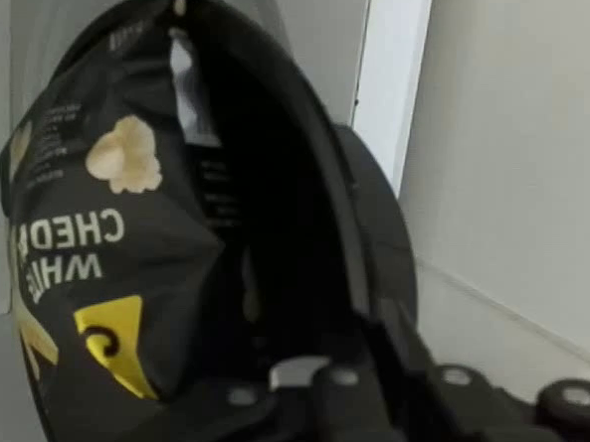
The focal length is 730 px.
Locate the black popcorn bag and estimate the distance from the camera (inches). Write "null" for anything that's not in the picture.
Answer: (117, 234), 6 in
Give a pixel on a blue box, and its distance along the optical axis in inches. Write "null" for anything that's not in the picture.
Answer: null
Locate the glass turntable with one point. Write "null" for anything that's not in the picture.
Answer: null
